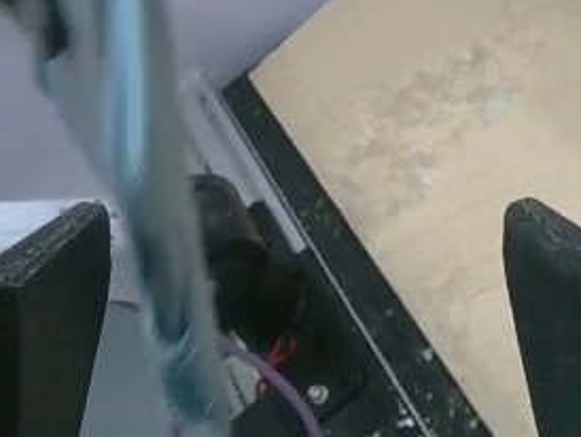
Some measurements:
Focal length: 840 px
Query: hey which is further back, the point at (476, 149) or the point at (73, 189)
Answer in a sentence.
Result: The point at (73, 189) is further away.
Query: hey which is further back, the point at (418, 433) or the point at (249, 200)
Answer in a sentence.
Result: The point at (249, 200) is further away.
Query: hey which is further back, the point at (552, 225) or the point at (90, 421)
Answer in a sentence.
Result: The point at (90, 421) is further away.
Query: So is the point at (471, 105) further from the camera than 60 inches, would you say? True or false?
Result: False.
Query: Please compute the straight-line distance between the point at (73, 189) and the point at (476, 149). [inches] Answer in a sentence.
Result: It comes to 17.5 inches.
